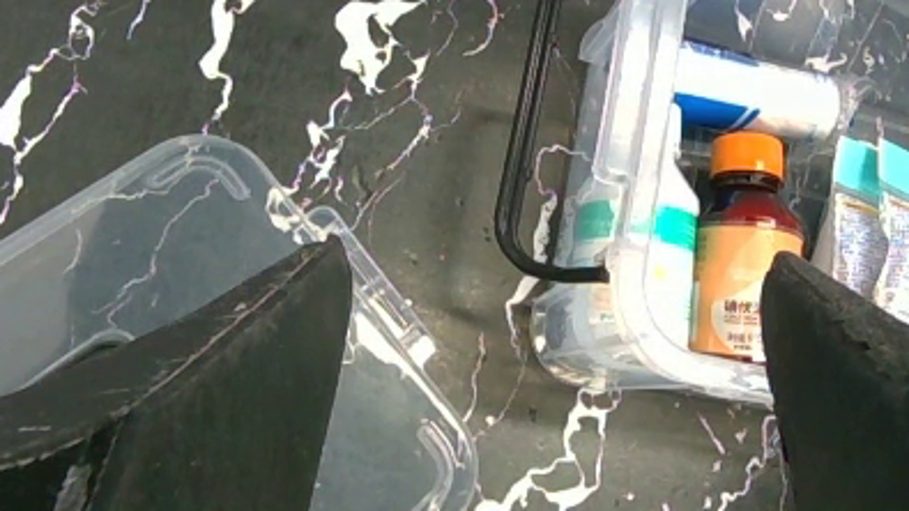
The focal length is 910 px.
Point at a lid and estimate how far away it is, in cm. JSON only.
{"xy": [192, 219], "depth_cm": 32.7}
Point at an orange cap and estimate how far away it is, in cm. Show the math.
Pixel: (739, 150)
Edges: (712, 153), (783, 155)
Span in the image = √((783 - 712)² + (155 - 153)²) = 71 px
Real span ≈ 2.8 cm
Distance from the camera = focal length · real span / span in the image = 910 · 2.8 / 71 = 35.9 cm
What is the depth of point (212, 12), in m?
0.350
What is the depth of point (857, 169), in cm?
36.5
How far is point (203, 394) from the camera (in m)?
0.093
